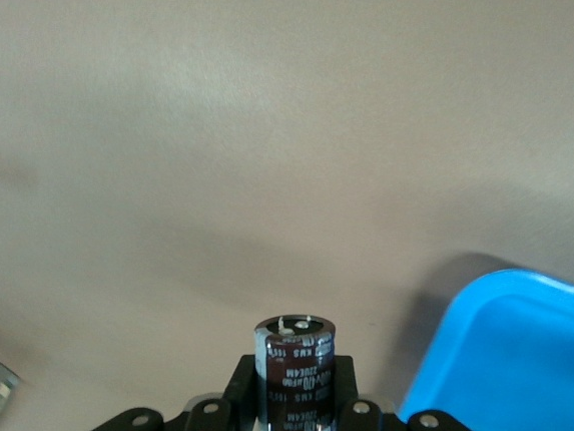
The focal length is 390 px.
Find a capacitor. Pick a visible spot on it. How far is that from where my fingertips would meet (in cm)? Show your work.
Where the fingertips would meet: at (295, 390), depth ~ 16.4 cm
Capacitor: at (295, 398), depth ~ 13.4 cm
Ahead = object depth - fingertip depth = 13.4 - 16.4 = -3.0 cm
Right of the fingertips ~ 0.2 cm
Down from the fingertips ~ -0.9 cm
Total distance = sqrt(ahead**2 + right**2 + down**2) = sqrt((-3.0)**2 + 0.2**2 + (-0.9)**2) = 3.1 cm
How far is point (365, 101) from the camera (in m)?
0.23
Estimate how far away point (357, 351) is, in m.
0.27
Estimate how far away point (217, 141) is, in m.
0.25
